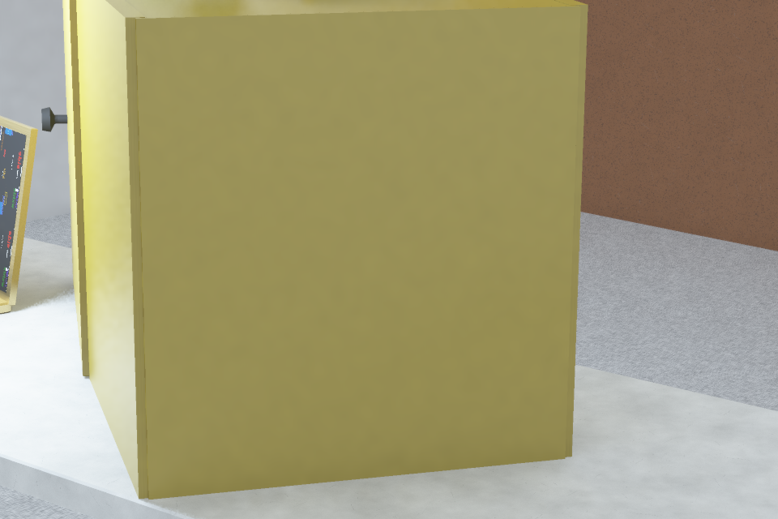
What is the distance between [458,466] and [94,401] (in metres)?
0.374

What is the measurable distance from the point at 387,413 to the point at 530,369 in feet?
0.420

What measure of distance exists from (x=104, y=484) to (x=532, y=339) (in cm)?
37.5

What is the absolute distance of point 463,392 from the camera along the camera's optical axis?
1.553 meters

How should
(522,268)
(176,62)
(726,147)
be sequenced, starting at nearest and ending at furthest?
1. (176,62)
2. (522,268)
3. (726,147)

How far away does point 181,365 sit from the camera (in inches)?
58.21

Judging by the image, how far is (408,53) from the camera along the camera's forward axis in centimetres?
146.6

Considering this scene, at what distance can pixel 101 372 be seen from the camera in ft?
5.554

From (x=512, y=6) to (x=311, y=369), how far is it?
1.102 ft

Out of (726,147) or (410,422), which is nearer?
(410,422)

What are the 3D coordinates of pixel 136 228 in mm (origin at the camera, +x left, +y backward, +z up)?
(197, -1444, 24)

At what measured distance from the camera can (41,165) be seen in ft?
18.970

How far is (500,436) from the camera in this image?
5.162 ft

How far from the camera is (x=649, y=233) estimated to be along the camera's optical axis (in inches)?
224.09

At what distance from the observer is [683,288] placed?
5.096 meters

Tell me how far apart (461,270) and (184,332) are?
23.3 centimetres

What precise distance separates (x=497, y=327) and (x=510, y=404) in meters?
0.070

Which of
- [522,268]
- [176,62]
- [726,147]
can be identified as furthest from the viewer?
[726,147]

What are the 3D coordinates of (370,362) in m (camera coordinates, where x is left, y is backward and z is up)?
(0.015, -1.523, -0.084)

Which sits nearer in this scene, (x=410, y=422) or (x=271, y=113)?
(x=271, y=113)

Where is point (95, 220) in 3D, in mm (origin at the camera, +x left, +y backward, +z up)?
(264, -1667, 35)

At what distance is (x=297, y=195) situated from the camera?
4.822 feet
